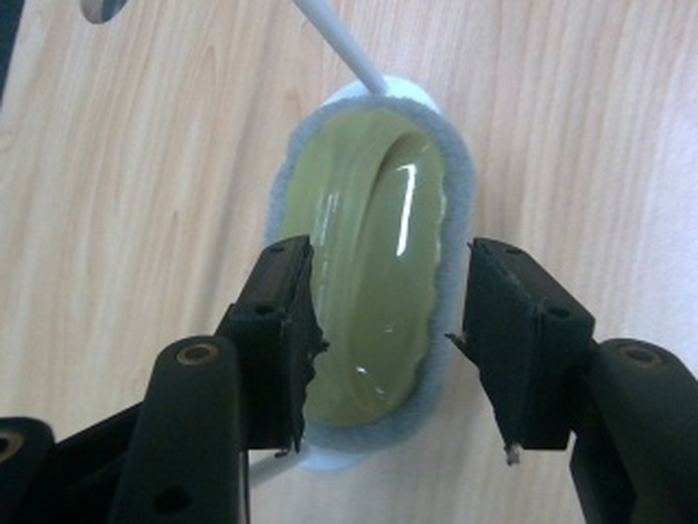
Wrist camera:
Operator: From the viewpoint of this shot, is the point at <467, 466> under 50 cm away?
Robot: Yep
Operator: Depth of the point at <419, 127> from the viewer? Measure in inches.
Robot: 6.5 in
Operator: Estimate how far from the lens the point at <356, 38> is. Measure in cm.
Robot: 23.5 cm
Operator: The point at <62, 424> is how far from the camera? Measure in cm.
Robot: 27.9 cm
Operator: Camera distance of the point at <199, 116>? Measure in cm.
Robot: 26.8 cm
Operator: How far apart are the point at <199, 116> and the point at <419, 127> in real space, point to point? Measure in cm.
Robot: 15.4 cm
